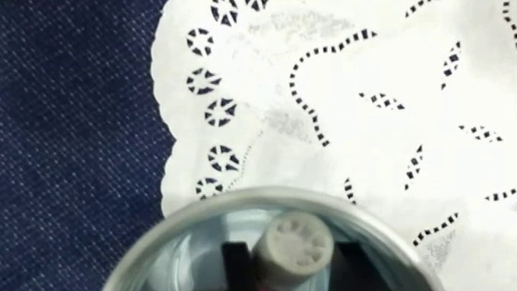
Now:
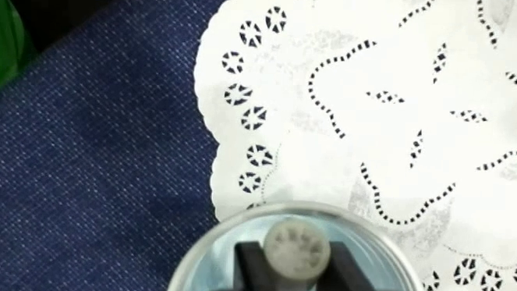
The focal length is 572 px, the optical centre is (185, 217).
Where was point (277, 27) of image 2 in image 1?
[258, 4]
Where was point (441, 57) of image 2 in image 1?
[454, 58]
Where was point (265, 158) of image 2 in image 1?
[230, 163]
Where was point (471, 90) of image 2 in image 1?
[486, 102]
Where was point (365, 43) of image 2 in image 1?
[362, 33]
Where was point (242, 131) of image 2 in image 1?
[205, 127]
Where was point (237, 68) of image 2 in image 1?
[205, 49]
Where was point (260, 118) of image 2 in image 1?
[228, 113]
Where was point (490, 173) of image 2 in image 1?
[501, 205]
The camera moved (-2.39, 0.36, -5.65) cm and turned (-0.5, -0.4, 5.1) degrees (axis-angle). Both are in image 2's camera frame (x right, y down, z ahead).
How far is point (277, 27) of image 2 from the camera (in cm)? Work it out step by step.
Match in image 1: (258, 4)
Lens distortion: small
With the camera's turn undone = (258, 4) rotated by (0.5, 0.4, -5.1) degrees = (243, -8)
Disparity in y = -8 - 27 = -35 px
Pixels from centre = -8 - 217 = -225 px
Depth = (focal length * move down - pixels from centre * move ahead) / disparity = (572 * 0.36 - (-225) * (-5.65)) / (-35) = (205.92 - 1271.25) / (-35) = -1065.33 / (-35) = 30.4 cm
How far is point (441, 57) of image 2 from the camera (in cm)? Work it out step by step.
Match in image 1: (454, 58)
Lens distortion: small
With the camera's turn undone = (454, 58) rotated by (0.5, 0.4, -5.1) degrees = (444, 28)
Disparity in y = 28 - 57 = -29 px
Pixels from centre = 28 - 217 = -189 px
Depth = (focal length * move down - pixels from centre * move ahead) / disparity = (572 * 0.36 - (-189) * (-5.65)) / (-29) = (205.92 - 1067.85) / (-29) = -861.93 / (-29) = 29.7 cm
